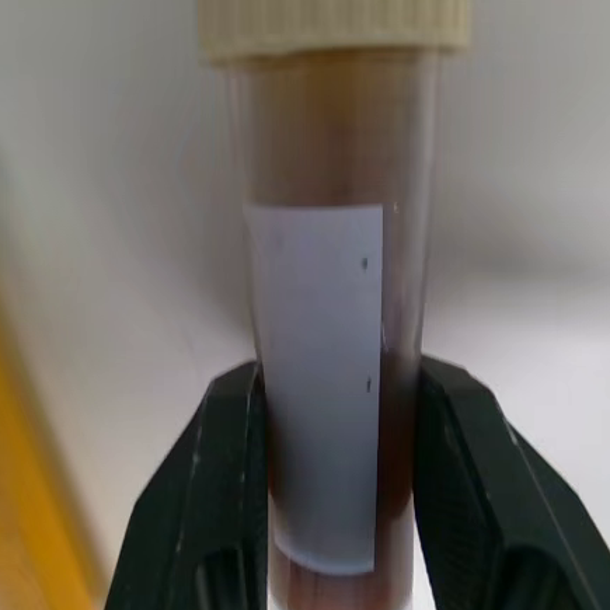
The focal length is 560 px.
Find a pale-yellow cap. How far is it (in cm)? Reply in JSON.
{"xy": [246, 23], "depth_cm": 6.1}
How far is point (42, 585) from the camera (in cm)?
12.3
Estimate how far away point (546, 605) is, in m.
0.059
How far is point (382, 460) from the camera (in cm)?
8.0
